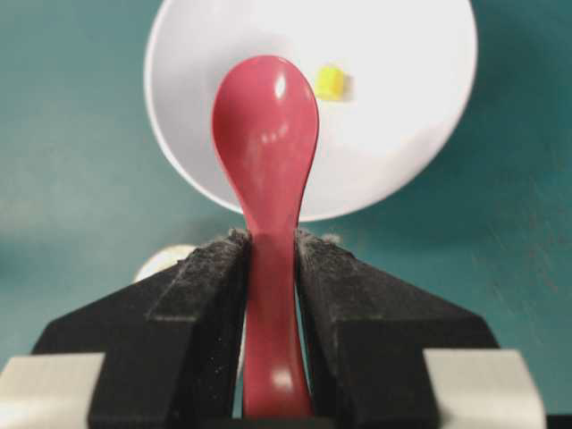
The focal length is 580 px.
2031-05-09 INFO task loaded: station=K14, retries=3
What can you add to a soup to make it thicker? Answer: A cornstarch and water mix
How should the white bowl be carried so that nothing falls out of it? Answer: Keep it level and upright
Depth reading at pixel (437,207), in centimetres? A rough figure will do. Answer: around 30 cm
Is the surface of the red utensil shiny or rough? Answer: Smooth and shiny
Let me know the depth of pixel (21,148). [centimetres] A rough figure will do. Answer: around 37 cm
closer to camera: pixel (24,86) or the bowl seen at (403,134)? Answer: the bowl seen at (403,134)
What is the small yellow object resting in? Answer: The white bowl
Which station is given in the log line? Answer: The station is K14.
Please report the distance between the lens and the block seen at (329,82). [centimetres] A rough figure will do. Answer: around 30 cm
